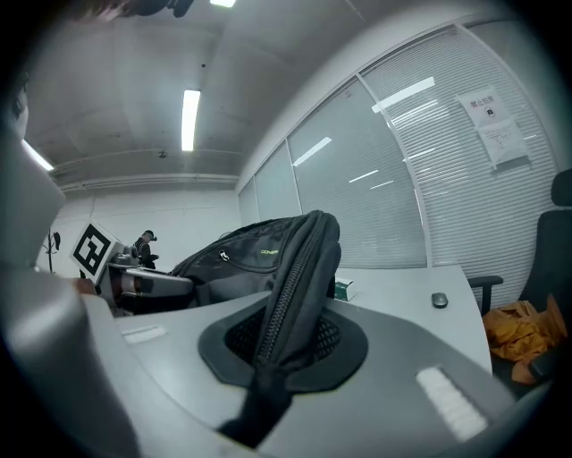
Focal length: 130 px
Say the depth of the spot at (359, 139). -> 89 centimetres
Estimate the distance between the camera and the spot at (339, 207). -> 113 centimetres
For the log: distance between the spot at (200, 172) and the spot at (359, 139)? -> 333 centimetres
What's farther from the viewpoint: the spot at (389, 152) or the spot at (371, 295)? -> the spot at (389, 152)
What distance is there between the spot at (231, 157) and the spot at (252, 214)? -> 172 centimetres
